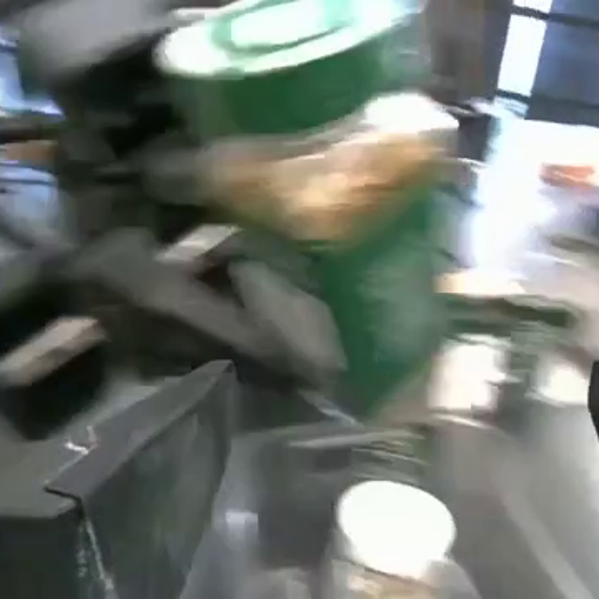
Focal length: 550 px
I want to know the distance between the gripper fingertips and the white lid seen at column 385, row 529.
0.18m
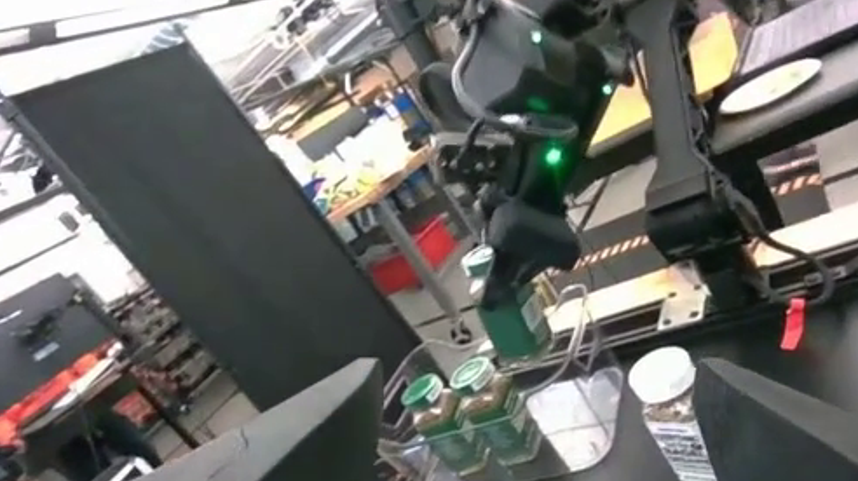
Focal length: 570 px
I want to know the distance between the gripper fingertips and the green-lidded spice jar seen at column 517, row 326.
0.37m
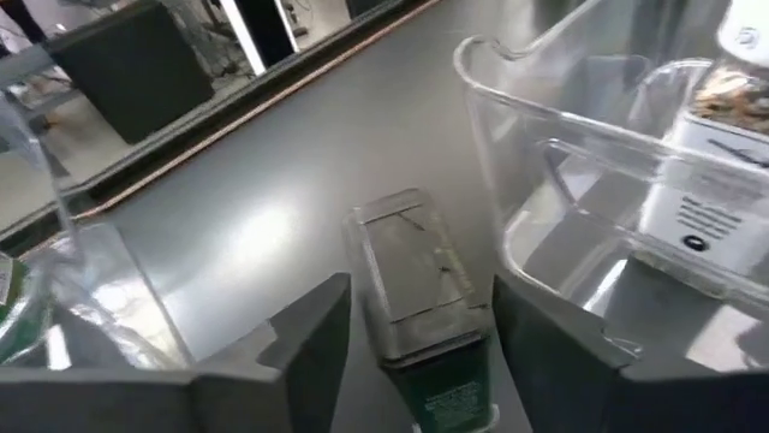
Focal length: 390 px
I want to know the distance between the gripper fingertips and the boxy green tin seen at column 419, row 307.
0.01m
